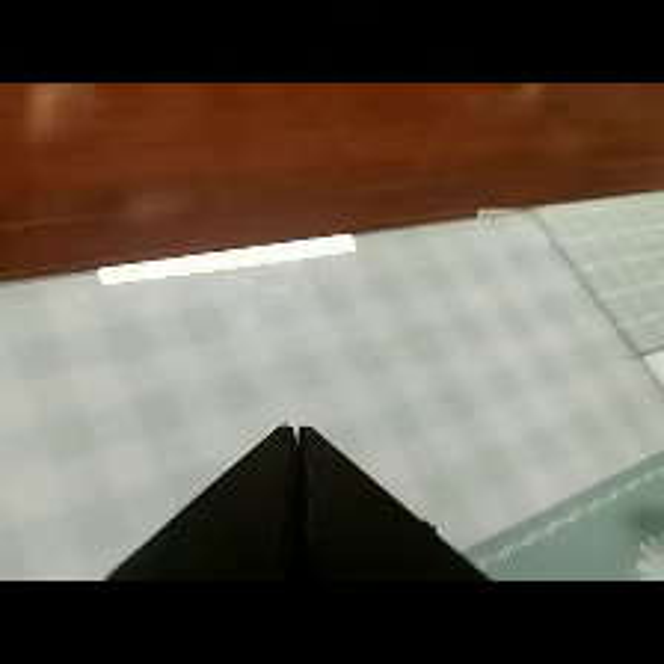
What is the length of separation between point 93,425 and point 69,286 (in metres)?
0.135

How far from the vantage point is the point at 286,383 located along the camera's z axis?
0.664m

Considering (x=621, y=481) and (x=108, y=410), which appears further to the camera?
(x=621, y=481)

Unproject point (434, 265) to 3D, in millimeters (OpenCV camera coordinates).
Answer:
(145, -91, 825)

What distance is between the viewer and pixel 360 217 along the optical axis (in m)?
0.820

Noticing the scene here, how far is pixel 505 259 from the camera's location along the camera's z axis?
0.882m

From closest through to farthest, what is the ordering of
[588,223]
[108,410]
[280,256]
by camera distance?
[108,410] < [280,256] < [588,223]

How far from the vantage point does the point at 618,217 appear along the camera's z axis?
1033 mm

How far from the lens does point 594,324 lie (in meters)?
0.884

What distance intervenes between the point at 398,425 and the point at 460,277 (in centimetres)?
23.2

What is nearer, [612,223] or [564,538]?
[564,538]

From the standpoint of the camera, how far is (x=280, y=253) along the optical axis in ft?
2.440

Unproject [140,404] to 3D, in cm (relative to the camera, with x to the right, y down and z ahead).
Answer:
(-14.1, 5.2, 59.8)

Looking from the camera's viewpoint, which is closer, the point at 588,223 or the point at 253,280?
the point at 253,280

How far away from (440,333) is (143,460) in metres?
0.355

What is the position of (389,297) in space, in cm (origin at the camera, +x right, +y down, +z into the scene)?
(8.7, -4.9, 77.1)

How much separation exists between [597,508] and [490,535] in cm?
14.3

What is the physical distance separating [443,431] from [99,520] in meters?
0.339

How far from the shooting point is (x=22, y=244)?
631 millimetres

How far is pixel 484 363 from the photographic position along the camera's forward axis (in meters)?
0.776

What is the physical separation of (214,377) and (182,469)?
93mm

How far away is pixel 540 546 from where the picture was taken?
0.679 m

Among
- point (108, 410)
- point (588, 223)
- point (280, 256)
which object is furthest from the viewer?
point (588, 223)
